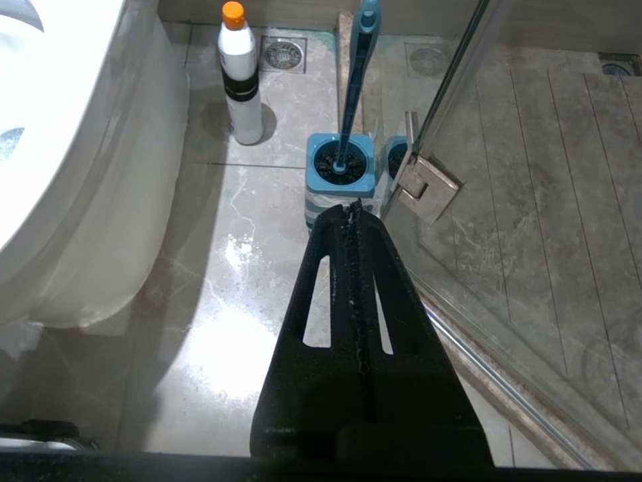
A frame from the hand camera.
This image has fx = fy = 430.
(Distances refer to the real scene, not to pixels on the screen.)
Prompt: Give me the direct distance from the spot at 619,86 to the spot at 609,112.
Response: Roughly 1 inch

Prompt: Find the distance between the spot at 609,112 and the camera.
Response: Roughly 13 inches

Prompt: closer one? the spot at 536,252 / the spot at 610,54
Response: The spot at 610,54

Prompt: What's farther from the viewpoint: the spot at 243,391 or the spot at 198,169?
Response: The spot at 198,169

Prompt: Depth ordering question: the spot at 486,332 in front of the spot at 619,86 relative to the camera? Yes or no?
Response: No

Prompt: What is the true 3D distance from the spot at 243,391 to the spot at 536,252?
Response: Roughly 18 inches

